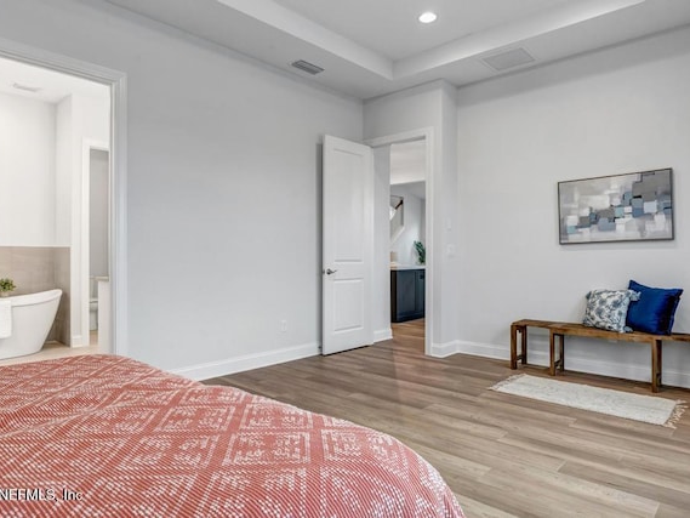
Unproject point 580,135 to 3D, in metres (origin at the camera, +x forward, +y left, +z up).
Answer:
(4.38, -2.15, 1.13)

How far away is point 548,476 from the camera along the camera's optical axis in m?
2.25

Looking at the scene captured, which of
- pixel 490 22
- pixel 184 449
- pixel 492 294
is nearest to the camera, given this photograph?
pixel 184 449

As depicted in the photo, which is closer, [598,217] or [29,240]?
[598,217]

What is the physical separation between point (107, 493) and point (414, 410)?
2.67 metres

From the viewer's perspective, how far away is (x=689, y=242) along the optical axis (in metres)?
3.83

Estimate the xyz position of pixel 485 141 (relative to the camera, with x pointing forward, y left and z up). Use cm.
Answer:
(499, -147, 123)

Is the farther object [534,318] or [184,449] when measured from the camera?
[534,318]

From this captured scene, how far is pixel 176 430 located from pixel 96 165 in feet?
20.2

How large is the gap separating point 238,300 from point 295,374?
826mm

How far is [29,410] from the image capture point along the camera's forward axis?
3.82ft

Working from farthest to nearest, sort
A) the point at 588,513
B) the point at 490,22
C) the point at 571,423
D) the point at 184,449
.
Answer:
the point at 490,22 → the point at 571,423 → the point at 588,513 → the point at 184,449

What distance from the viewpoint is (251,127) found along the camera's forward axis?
170 inches

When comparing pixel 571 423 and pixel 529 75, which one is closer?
pixel 571 423

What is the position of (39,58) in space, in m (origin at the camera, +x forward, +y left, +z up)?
(3.02, 1.98, 1.29)

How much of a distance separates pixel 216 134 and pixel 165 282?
134 cm

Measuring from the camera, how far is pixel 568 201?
174 inches

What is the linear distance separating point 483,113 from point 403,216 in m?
5.64

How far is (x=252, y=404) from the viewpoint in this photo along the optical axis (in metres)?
1.23

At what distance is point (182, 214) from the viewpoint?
3771mm

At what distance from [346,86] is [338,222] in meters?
1.48

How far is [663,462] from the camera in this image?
2.40 metres

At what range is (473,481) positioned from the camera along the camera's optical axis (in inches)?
86.2
